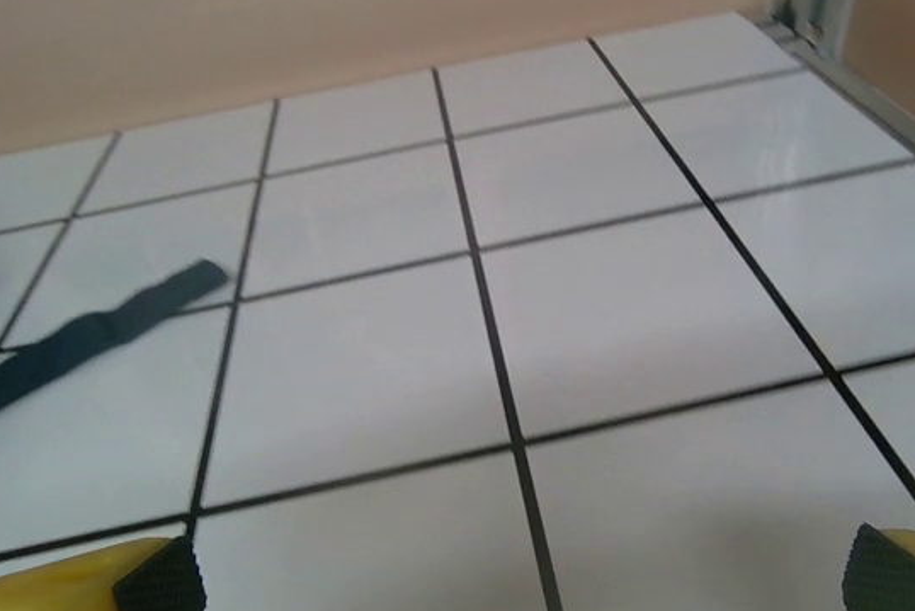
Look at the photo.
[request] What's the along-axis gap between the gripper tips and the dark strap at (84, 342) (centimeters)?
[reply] 16.1 centimeters in the pointing direction.
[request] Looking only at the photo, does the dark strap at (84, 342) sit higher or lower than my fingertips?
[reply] In the photo, the dark strap at (84, 342) appears higher than the fingertips.
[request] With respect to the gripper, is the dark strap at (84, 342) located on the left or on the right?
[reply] Looks like left.
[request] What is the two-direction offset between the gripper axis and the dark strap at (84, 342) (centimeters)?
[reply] Shift 16.8 centimeters to the left and 5.1 centimeters down.
